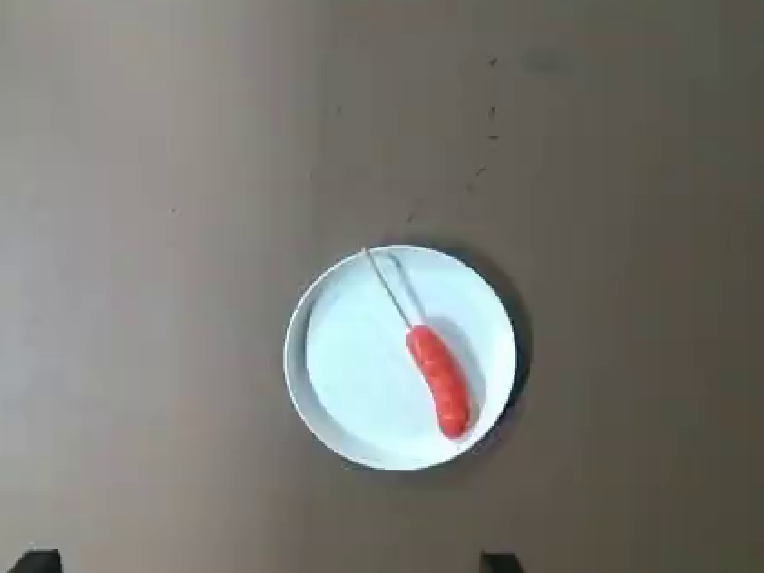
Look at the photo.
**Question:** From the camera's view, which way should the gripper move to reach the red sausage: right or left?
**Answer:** Right

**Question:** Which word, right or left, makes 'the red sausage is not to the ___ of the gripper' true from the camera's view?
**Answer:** Left

